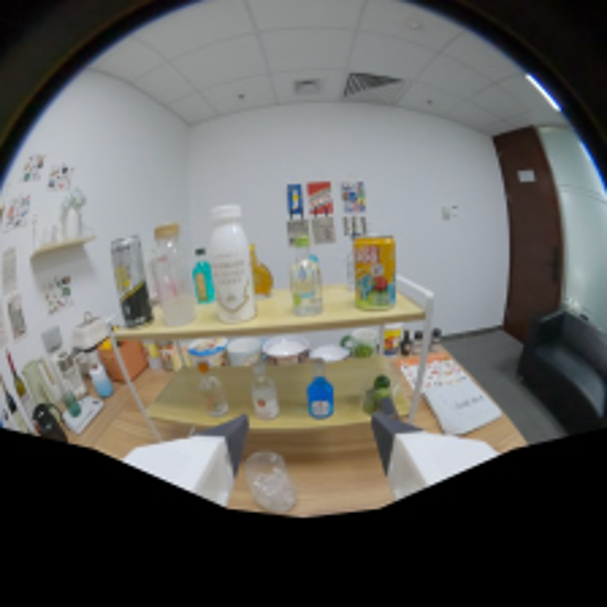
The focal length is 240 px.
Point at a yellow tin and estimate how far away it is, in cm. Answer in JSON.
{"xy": [375, 272], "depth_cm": 27.4}
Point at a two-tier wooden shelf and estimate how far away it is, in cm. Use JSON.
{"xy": [291, 321], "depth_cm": 28.8}
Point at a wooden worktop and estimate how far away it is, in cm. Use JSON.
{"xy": [340, 478], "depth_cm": 36.1}
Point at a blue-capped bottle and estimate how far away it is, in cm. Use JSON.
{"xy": [321, 396], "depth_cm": 32.6}
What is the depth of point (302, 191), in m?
1.89
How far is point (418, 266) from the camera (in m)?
2.06
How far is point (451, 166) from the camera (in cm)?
174.7
